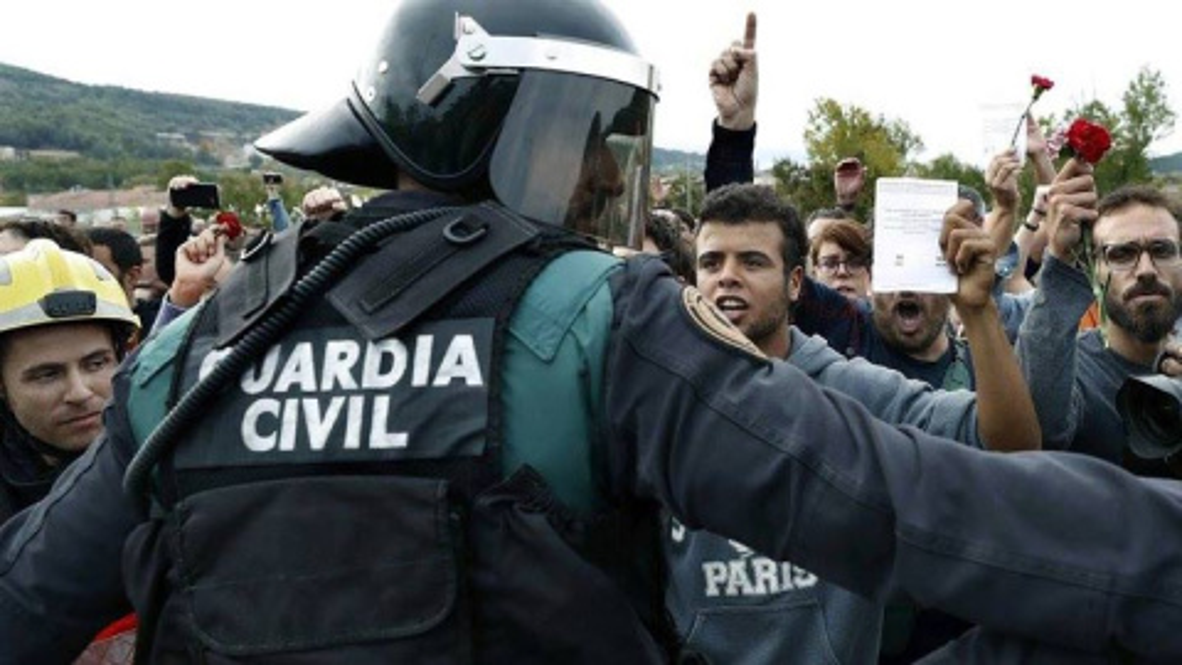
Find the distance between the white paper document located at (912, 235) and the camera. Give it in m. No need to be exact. about 4.95 m
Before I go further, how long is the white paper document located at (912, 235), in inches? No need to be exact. about 11 in
